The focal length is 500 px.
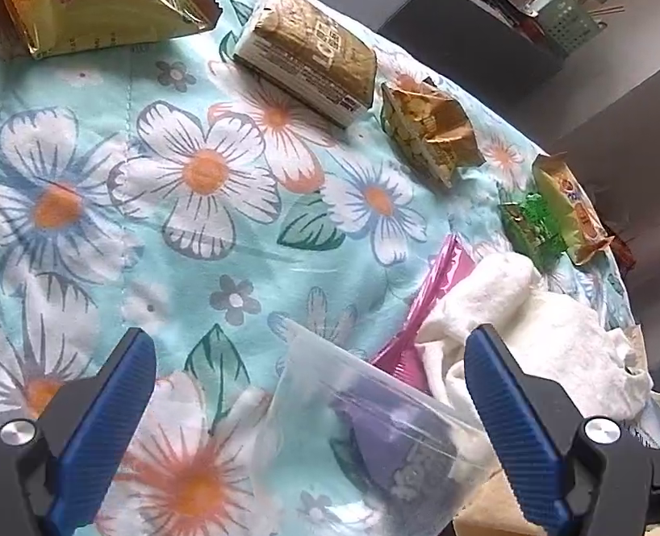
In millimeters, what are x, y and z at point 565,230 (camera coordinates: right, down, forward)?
(199, -27, 386)

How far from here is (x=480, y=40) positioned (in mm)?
963

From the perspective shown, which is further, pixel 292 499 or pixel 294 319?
pixel 294 319

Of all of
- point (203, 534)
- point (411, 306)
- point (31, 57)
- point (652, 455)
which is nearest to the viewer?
point (652, 455)

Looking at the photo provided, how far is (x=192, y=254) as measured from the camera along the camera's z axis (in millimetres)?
171

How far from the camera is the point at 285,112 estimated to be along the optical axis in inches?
9.08

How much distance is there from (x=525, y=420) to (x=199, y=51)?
20.5 cm

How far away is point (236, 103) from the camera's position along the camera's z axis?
212 mm

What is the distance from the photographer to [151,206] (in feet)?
0.550

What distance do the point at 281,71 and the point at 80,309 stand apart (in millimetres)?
155

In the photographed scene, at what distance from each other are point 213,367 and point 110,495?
0.056 meters

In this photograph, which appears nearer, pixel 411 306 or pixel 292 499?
pixel 292 499

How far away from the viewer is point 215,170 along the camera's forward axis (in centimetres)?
18.7

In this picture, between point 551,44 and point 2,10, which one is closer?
point 2,10

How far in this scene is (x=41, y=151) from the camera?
14.7 centimetres

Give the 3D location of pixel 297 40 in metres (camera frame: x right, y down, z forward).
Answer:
(-0.016, -0.110, 0.224)

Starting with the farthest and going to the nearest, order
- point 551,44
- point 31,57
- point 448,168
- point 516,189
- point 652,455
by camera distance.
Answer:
point 551,44, point 516,189, point 448,168, point 31,57, point 652,455

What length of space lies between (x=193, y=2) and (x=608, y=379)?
268 millimetres

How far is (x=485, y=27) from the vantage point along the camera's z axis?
0.923 m

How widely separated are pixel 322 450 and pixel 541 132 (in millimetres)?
1371

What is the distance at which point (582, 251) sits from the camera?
38.1cm

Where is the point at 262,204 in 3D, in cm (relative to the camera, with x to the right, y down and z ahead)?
(-2.7, -2.5, 19.4)

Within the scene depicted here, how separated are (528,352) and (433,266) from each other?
6.1cm
